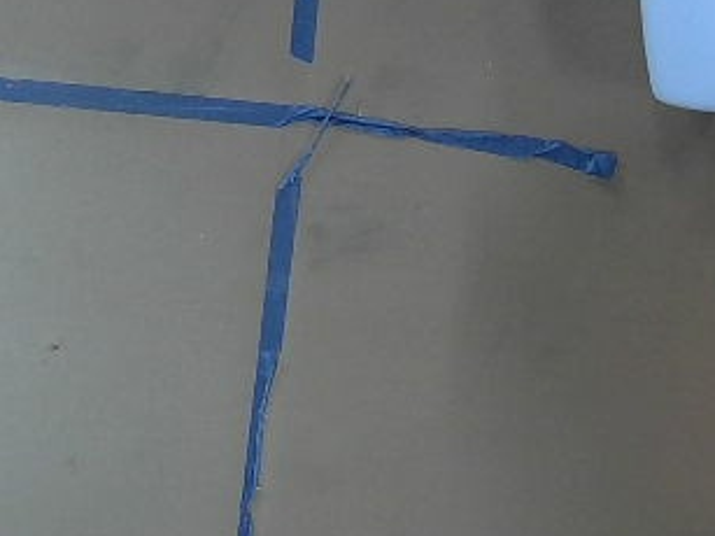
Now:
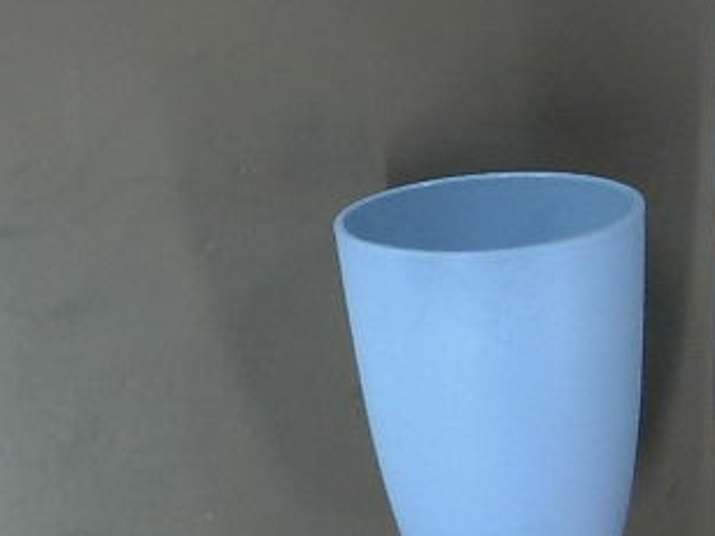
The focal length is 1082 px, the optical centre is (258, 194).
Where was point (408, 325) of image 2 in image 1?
out of view
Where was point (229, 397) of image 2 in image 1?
out of view
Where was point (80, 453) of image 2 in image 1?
[403, 3]
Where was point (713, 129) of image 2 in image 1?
out of view
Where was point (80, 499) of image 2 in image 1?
[397, 39]
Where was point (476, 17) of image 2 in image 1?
out of view
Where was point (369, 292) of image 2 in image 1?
out of view
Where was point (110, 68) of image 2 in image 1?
out of view
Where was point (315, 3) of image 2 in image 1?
out of view
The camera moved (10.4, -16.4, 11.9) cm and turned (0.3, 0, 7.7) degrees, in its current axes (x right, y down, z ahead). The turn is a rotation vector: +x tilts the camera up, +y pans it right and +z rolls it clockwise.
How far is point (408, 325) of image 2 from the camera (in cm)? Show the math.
Match in image 1: out of view, so can't triangulate
Depth by eye ≈ 26.3 cm
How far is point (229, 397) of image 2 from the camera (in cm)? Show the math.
Match in image 1: out of view, so can't triangulate
Depth by eye ≈ 32.8 cm
